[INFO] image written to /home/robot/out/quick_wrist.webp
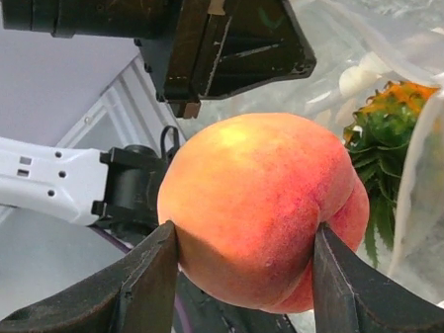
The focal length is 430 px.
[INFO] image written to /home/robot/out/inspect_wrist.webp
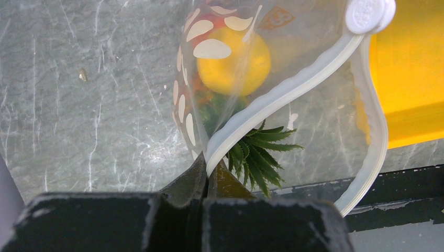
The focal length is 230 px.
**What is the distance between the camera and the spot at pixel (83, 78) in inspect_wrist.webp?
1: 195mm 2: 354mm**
2

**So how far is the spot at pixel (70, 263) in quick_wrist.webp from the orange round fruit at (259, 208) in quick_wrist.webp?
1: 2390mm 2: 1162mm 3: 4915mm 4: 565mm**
4

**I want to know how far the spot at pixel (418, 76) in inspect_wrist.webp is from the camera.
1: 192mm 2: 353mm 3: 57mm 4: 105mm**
2

